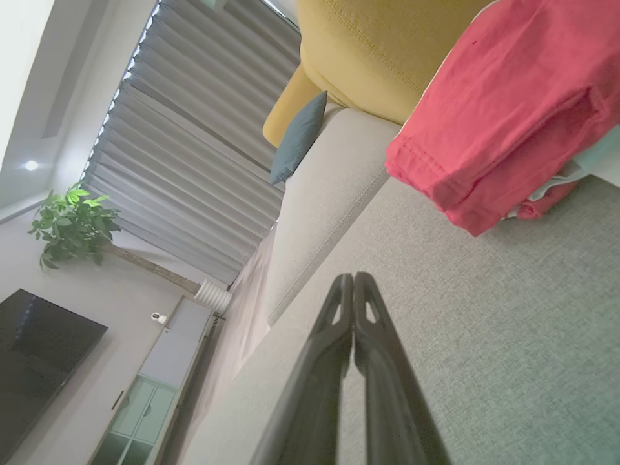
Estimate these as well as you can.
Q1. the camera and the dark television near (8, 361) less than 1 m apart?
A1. no

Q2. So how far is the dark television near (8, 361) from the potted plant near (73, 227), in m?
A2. I'd say 1.4 m.

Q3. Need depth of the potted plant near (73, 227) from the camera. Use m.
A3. Depth: 3.2 m.

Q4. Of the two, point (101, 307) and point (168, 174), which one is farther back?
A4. That's point (168, 174).

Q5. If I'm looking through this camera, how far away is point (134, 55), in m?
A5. Roughly 3.5 m.

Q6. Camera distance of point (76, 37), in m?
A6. Close to 3.1 m.

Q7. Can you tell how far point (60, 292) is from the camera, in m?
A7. It's 3.0 m away.

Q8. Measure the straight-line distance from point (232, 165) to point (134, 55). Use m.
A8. Estimated: 1.4 m.

